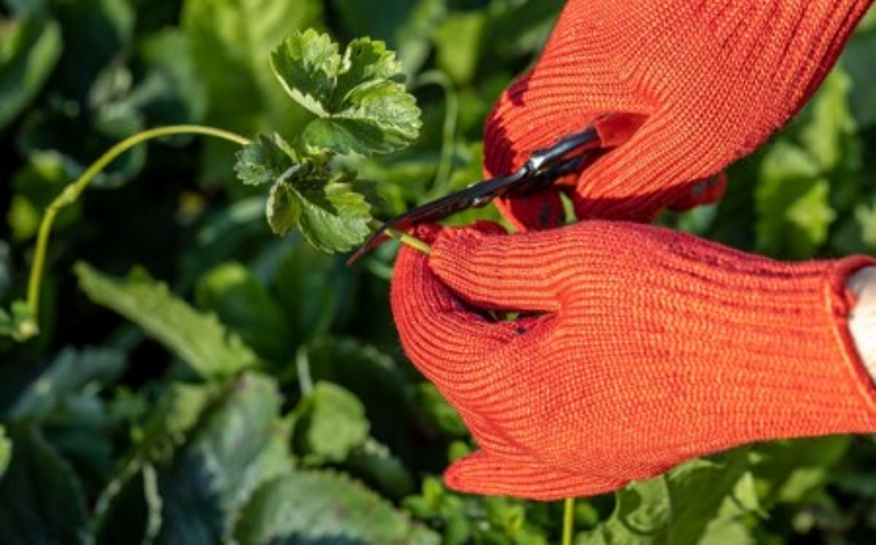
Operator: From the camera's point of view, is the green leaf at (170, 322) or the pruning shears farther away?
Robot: The green leaf sits farther back.
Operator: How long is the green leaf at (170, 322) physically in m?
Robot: Somewhere around 0.095 m.
